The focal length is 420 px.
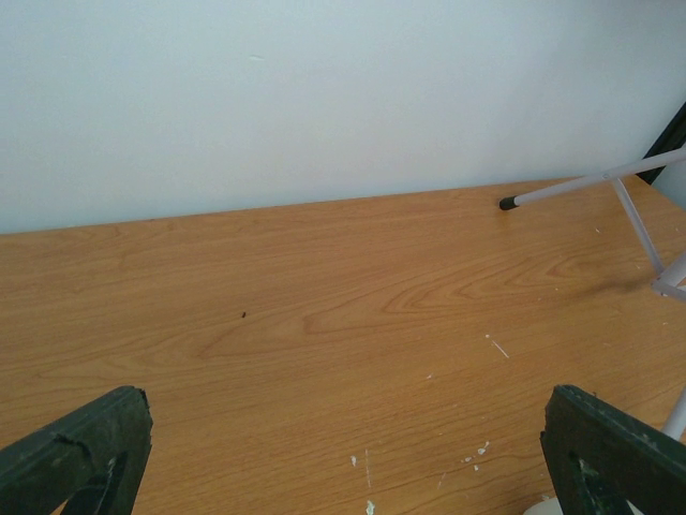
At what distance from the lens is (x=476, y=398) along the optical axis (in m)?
0.41

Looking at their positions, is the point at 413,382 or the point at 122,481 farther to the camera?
the point at 413,382

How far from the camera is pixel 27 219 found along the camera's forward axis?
1.567 ft

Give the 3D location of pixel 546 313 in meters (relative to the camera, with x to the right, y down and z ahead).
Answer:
(0.245, 0.065, 0.495)

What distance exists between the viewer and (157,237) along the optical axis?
1.636ft

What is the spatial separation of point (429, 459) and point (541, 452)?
0.11 m

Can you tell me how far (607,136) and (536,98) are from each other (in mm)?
206

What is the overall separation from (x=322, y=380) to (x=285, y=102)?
1.002 ft

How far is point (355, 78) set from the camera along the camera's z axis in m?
0.48

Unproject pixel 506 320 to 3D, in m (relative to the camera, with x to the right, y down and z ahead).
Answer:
(0.192, 0.071, 0.480)

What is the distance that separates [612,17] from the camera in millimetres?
532

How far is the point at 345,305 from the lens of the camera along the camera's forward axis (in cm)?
46.5

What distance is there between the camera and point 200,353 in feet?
1.32

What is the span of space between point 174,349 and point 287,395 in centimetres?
11.9

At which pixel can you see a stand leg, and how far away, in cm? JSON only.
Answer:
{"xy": [583, 182], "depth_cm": 56.5}

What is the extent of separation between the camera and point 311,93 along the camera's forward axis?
0.48 metres

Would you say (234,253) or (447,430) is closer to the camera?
(447,430)

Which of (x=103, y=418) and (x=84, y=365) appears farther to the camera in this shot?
(x=84, y=365)
